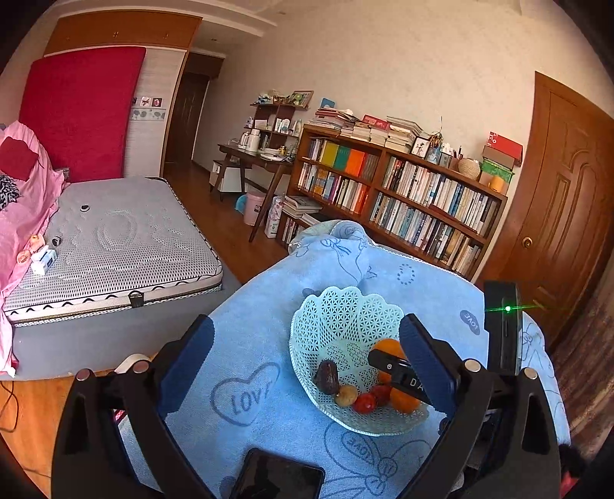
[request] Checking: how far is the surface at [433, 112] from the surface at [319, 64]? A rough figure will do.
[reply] ~1.4 meters.
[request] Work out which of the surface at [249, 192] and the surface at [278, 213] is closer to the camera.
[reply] The surface at [278, 213].
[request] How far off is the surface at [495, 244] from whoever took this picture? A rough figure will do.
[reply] ~1.1 meters.
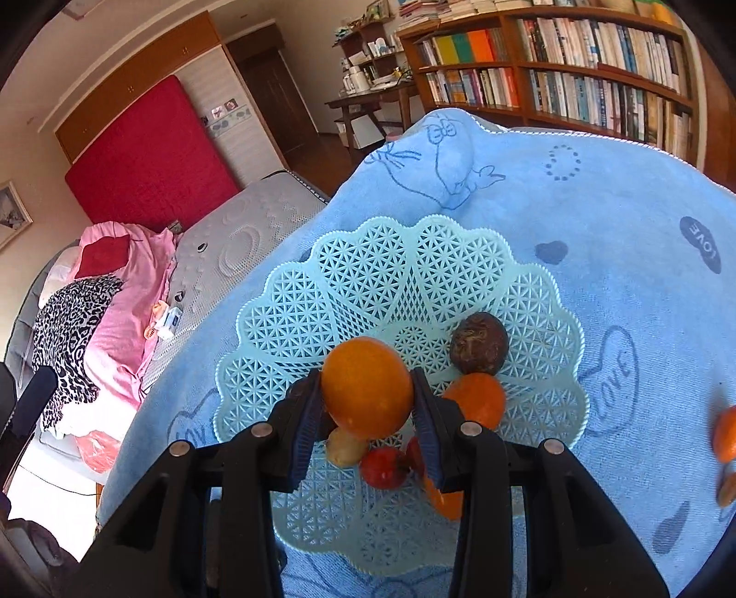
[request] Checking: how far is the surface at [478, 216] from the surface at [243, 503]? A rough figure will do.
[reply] ~0.3 meters.
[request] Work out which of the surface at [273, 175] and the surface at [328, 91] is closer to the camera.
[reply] The surface at [273, 175].
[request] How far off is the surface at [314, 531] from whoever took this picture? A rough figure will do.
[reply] ~0.1 meters.
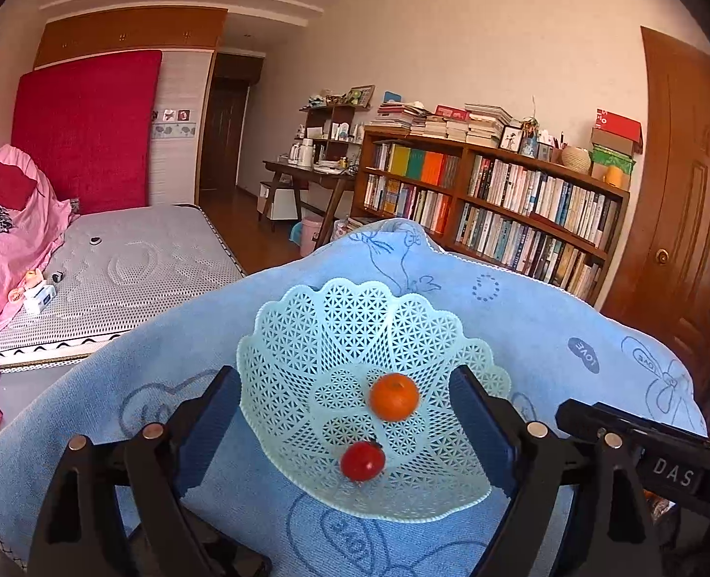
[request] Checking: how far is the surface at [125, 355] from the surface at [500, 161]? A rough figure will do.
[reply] ~1.5 meters.
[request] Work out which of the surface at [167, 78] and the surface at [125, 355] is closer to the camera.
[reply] The surface at [125, 355].
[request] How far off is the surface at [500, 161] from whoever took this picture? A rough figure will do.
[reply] ~1.2 meters.
